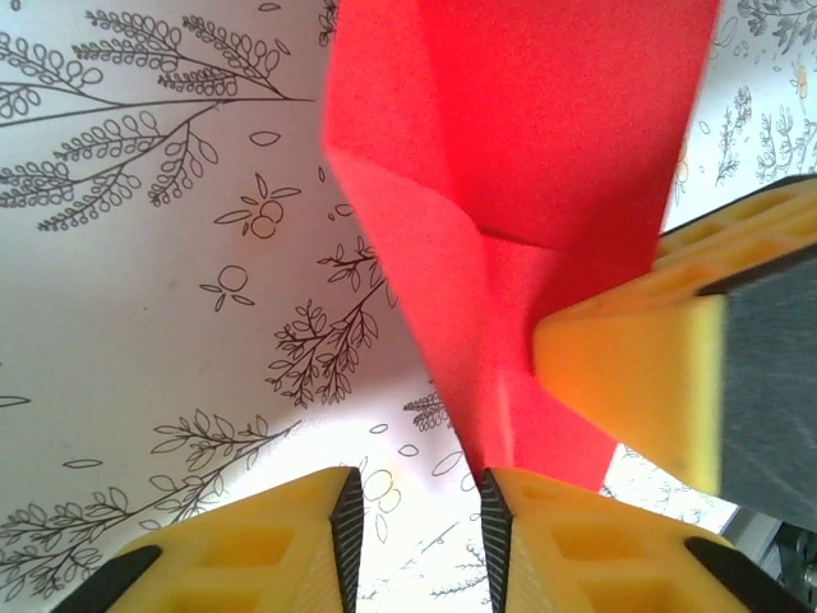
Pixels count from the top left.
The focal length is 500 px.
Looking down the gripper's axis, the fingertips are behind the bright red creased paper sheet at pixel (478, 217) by 3.8 cm.
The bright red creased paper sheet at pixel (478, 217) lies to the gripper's right.
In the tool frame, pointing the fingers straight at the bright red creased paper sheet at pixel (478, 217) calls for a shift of 1.2 cm right and 4.2 cm up.
